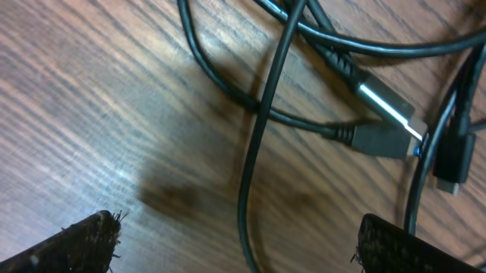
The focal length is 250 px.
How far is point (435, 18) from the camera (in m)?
0.11
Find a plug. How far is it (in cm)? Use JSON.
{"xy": [456, 145], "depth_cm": 10.5}
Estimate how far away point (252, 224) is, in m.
0.12
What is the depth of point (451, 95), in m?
0.11
